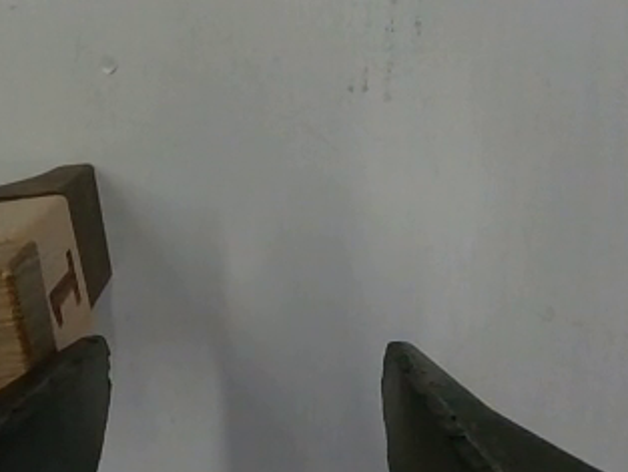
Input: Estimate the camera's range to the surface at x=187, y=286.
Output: 7.7 in
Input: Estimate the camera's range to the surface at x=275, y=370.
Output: 8.0 in
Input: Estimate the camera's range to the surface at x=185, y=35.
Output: 7.0 in
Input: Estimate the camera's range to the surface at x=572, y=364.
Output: 8.1 in
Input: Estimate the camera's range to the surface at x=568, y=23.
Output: 7.1 in
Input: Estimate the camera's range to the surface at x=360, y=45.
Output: 7.1 in
